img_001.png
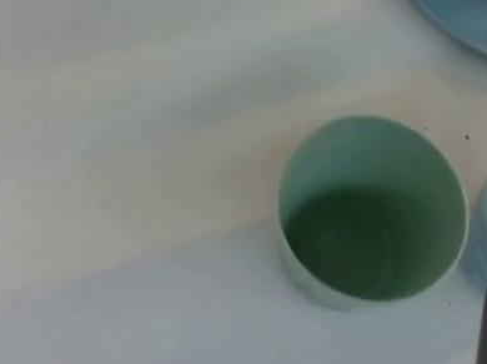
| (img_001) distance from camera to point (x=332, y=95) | 41 cm |
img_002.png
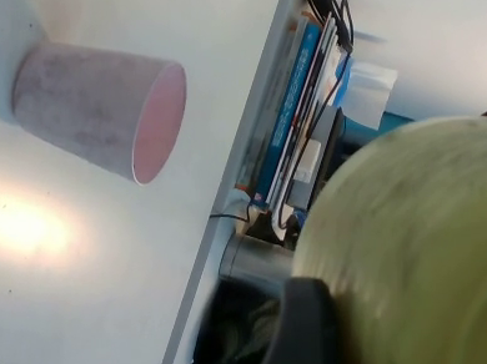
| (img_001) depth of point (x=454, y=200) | 31 cm |
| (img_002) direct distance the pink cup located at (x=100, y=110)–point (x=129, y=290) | 39 cm |
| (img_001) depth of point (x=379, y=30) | 43 cm |
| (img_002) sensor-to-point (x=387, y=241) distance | 12 cm |
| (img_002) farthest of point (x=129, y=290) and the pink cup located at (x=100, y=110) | point (x=129, y=290) |
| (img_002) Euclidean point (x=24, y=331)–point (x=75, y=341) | 11 cm |
